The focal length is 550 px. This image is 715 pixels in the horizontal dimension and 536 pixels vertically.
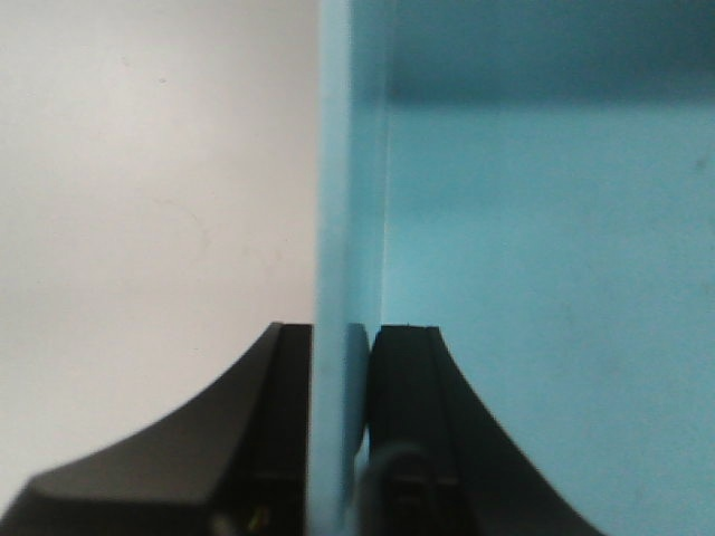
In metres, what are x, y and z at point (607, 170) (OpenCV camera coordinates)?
(0.082, -0.023, 0.174)

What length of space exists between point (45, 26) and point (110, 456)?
0.326 meters

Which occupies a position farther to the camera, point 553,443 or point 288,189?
point 288,189

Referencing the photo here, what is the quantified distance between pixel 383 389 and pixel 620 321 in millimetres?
119

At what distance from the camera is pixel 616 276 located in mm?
176

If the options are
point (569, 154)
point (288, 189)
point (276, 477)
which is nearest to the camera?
point (276, 477)

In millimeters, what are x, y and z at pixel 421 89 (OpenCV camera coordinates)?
(28, -57, 204)

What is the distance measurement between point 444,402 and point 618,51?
148mm

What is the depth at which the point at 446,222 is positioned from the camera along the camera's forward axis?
19.3 centimetres

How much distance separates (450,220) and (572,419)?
0.076 meters

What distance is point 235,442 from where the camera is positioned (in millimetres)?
68

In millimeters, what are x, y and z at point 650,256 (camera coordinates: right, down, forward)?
(96, 4, 176)

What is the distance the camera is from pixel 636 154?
17.4 cm

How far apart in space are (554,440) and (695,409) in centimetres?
4.6

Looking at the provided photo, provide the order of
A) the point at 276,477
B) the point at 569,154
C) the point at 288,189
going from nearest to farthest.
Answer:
the point at 276,477, the point at 569,154, the point at 288,189

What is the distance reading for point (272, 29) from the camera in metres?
0.300

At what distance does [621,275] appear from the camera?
17.6 centimetres

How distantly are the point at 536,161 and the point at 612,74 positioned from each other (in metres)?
0.036

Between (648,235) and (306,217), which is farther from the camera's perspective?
(306,217)

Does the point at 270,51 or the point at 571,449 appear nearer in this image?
the point at 571,449

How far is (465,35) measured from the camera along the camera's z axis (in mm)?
201

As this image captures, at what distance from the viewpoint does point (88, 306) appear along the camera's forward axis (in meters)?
0.292

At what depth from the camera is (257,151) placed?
0.293m
